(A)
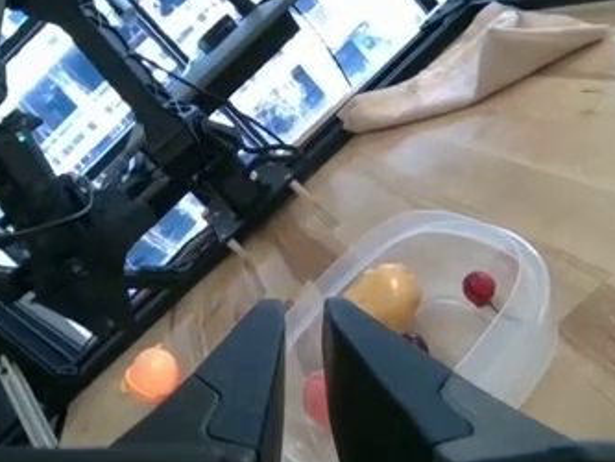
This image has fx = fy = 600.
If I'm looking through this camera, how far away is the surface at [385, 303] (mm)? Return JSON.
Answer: {"result_mm": 379}
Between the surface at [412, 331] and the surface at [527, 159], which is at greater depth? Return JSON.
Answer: {"result": "surface at [527, 159]"}
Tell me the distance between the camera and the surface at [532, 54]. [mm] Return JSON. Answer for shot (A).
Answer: {"result_mm": 565}
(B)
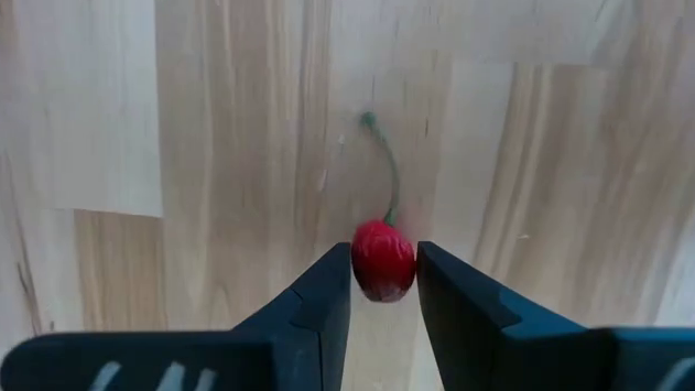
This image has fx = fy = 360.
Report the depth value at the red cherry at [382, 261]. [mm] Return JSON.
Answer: {"result_mm": 102}
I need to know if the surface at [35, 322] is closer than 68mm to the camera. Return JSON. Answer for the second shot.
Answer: {"result": false}
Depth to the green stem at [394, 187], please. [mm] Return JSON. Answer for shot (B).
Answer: {"result_mm": 117}
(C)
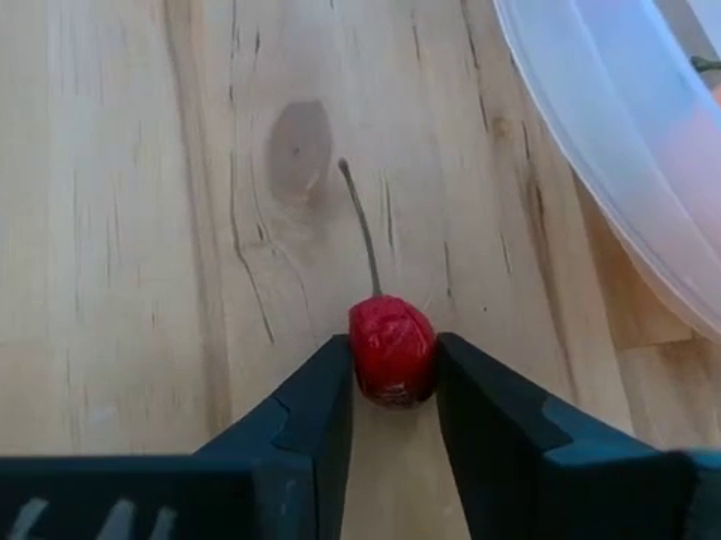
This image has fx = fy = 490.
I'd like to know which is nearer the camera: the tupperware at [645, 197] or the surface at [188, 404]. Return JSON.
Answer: {"result": "tupperware at [645, 197]"}
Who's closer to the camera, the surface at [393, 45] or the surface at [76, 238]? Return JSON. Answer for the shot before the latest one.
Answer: {"result": "surface at [393, 45]"}
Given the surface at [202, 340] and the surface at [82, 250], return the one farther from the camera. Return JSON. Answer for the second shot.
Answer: {"result": "surface at [82, 250]"}
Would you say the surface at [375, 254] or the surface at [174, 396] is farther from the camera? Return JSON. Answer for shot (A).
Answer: {"result": "surface at [375, 254]"}
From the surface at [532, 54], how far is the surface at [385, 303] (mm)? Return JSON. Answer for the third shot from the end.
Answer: {"result_mm": 321}
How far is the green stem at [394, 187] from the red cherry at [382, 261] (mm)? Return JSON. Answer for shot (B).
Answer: {"result_mm": 27}
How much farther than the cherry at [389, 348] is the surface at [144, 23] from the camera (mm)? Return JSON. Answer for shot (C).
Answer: {"result_mm": 38}
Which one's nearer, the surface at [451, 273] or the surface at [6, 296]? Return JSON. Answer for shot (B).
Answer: {"result": "surface at [451, 273]"}
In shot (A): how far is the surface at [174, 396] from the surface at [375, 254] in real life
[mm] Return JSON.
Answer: {"result_mm": 359}
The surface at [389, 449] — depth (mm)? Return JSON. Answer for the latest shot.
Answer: {"result_mm": 112}
